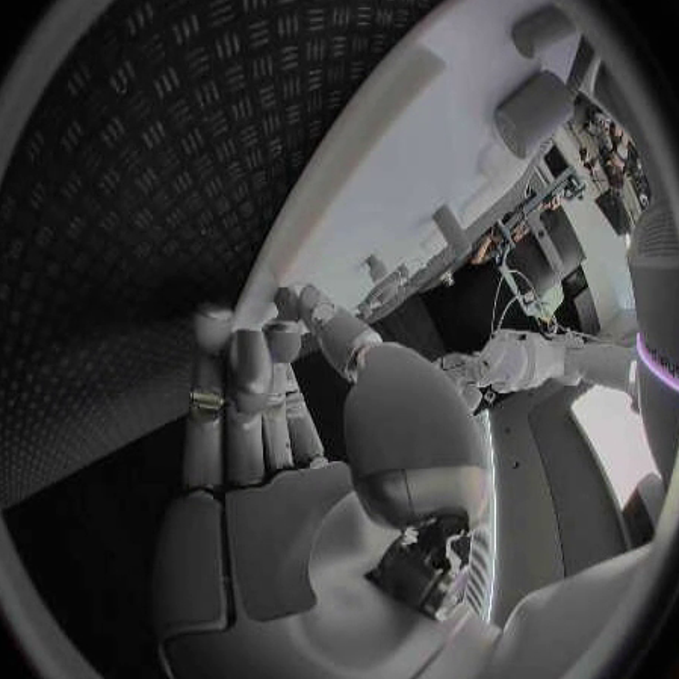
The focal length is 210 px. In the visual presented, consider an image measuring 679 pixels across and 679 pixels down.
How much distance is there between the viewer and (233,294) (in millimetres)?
114

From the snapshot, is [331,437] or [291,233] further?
[331,437]

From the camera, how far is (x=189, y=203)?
5.5 cm

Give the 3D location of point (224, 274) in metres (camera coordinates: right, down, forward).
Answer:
(-0.062, -0.029, 0.097)

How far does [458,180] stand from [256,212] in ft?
0.485

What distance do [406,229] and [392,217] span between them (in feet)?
0.115

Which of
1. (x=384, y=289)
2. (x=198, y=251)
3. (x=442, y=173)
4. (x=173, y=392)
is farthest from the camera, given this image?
(x=384, y=289)

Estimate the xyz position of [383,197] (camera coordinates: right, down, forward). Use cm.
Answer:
(2.2, -5.7, 9.1)

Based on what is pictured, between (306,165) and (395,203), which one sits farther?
(395,203)

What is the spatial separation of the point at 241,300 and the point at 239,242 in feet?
0.130

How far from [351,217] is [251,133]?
0.053 metres

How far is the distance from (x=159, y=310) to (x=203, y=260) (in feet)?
0.111

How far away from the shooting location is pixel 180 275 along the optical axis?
0.075m

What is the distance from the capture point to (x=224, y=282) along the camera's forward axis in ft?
0.332

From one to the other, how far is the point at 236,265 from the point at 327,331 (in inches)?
2.25

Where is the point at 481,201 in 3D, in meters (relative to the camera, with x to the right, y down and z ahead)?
(0.205, -0.158, 0.228)

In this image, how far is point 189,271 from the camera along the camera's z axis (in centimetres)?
7.8

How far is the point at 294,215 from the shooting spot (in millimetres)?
84

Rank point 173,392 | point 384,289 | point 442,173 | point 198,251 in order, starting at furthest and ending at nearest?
1. point 384,289
2. point 173,392
3. point 442,173
4. point 198,251

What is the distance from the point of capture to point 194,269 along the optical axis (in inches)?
3.12

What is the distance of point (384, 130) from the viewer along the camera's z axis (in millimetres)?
58

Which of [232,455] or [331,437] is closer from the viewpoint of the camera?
[232,455]

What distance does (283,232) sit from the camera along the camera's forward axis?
0.294ft
